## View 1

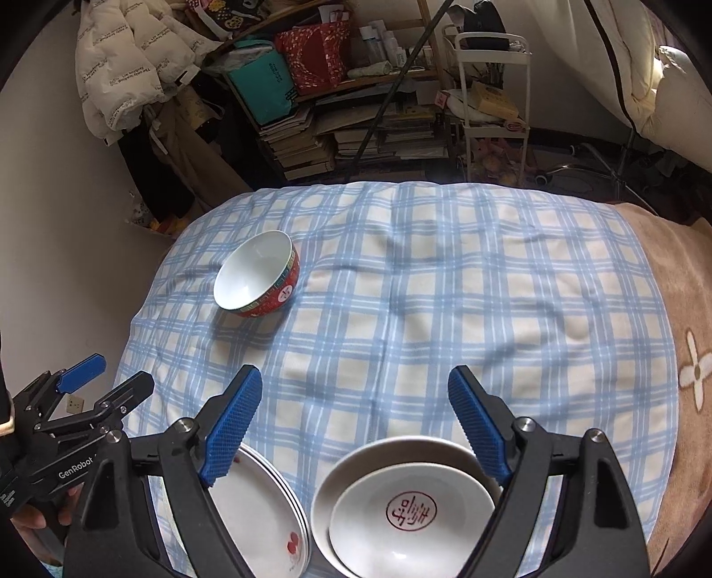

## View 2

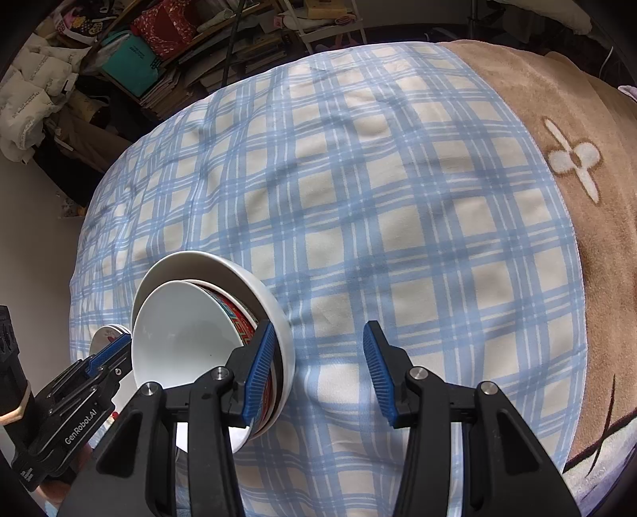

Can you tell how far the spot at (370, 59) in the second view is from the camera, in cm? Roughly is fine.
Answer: The spot at (370, 59) in the second view sits about 22 centimeters away.
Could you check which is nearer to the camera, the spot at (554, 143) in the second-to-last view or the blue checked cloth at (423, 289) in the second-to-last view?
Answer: The blue checked cloth at (423, 289) in the second-to-last view is the nearer one.
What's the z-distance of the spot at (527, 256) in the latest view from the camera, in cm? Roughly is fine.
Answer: Roughly 13 centimeters from the viewpoint.
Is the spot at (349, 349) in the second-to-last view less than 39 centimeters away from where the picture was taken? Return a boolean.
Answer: True
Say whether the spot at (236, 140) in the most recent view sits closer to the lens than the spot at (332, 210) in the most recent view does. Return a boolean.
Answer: False
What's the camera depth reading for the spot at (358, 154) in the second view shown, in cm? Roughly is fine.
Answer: Its depth is about 19 centimeters.
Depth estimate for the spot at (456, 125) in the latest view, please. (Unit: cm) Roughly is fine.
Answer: It's roughly 16 centimeters from the lens.
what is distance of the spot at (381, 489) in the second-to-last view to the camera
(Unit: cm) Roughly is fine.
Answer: Roughly 16 centimeters.
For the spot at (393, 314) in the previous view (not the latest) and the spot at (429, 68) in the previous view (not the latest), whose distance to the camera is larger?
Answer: Looks like the spot at (429, 68) in the previous view (not the latest).
